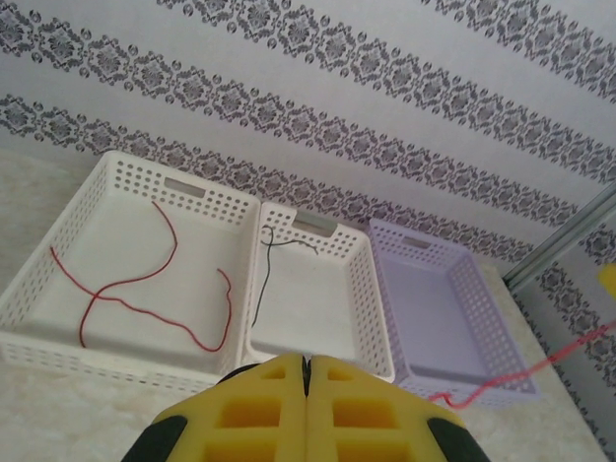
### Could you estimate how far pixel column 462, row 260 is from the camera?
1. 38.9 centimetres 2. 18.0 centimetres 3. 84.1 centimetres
3

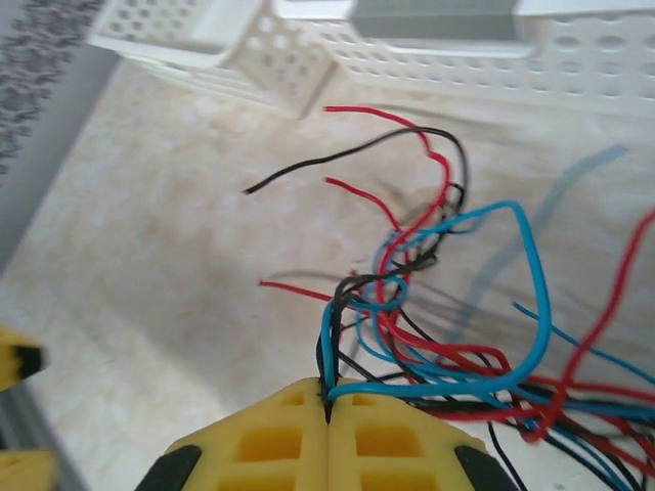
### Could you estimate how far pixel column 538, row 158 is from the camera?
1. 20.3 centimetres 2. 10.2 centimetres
1

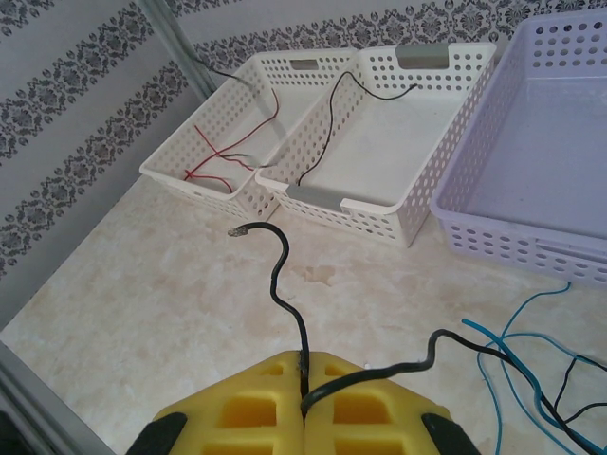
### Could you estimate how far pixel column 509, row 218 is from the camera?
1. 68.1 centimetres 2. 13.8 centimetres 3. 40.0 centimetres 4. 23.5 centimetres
3

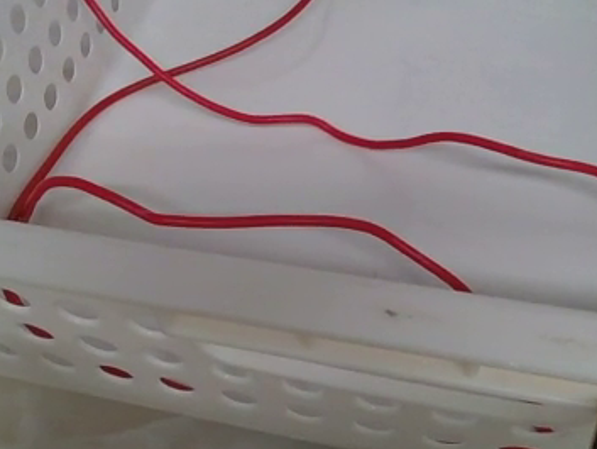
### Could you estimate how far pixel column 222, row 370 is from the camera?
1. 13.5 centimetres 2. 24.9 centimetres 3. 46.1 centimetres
1

